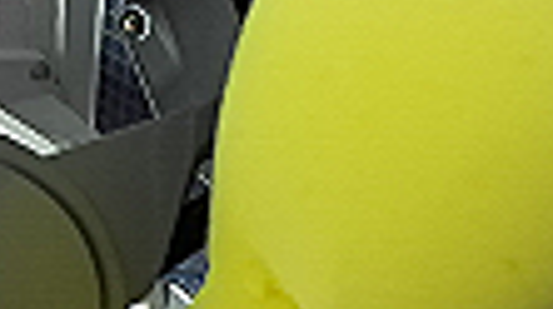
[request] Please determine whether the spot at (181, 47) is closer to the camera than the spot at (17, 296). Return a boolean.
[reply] false
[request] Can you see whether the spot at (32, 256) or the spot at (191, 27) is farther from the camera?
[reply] The spot at (191, 27) sits farther back.
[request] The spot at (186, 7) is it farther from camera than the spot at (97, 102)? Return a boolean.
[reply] false
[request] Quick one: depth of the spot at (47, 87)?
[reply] 43.9 inches.
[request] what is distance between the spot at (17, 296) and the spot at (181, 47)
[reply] Just about 22.1 inches.
